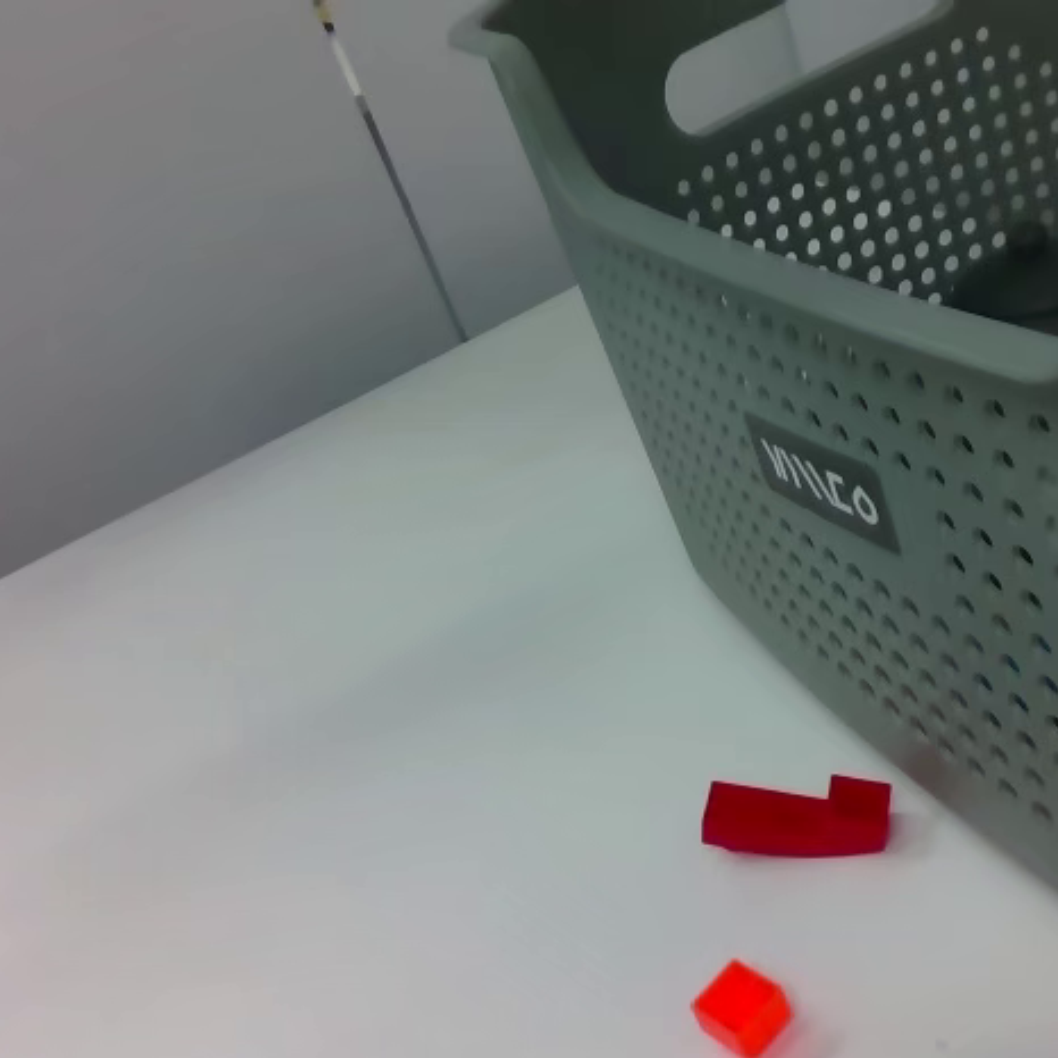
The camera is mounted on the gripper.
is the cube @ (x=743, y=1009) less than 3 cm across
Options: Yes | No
Yes

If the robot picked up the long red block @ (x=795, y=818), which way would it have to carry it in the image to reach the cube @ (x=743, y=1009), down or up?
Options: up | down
down

